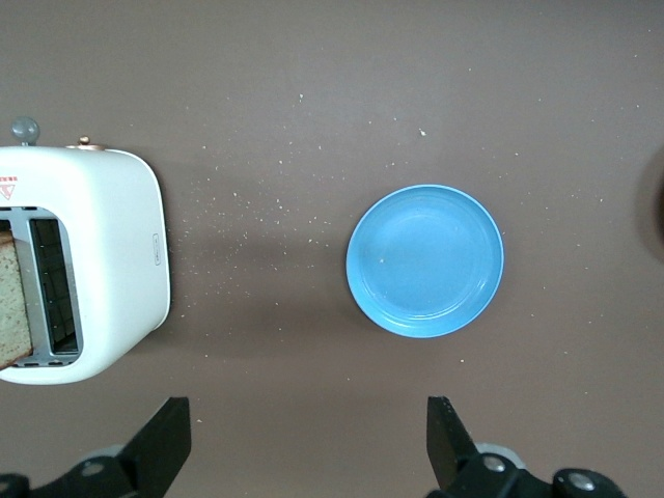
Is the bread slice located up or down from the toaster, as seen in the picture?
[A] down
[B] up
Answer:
[A]
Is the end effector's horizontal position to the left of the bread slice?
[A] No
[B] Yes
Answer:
[A]
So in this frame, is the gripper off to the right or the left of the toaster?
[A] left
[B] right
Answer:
[B]
